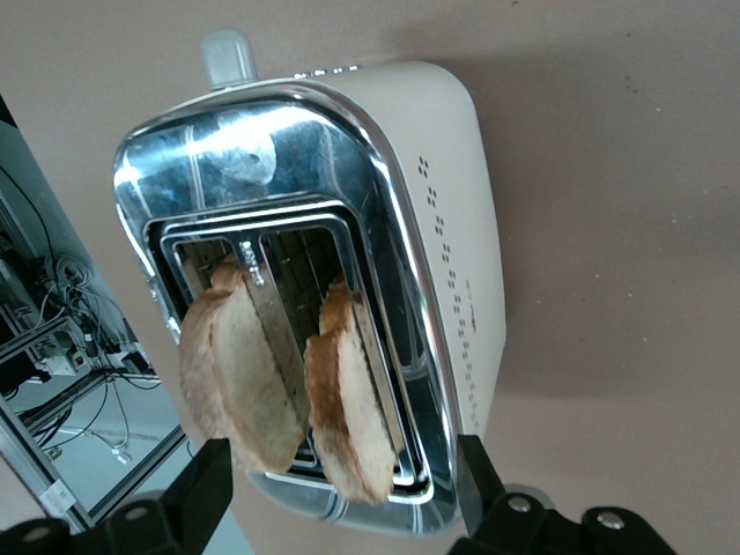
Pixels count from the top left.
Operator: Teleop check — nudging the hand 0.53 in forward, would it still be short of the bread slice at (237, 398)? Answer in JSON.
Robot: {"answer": true}
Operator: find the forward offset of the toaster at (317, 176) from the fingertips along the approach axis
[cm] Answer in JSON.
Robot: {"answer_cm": 1.0}
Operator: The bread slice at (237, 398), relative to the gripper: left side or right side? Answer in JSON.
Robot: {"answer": "left"}
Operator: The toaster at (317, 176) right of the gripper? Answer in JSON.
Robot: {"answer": false}
